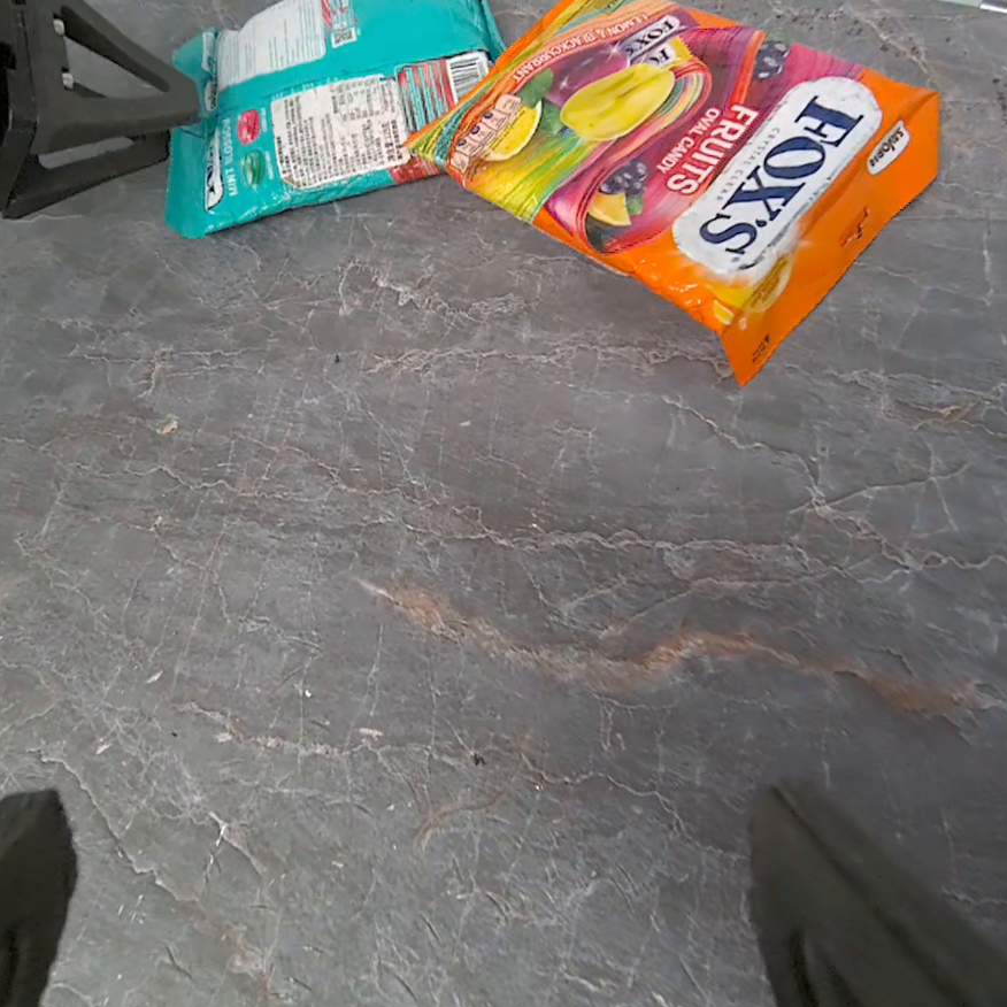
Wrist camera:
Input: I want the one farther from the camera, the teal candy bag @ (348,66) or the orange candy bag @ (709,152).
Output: The teal candy bag
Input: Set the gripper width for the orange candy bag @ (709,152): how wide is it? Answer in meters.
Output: Approximately 0.168 meters
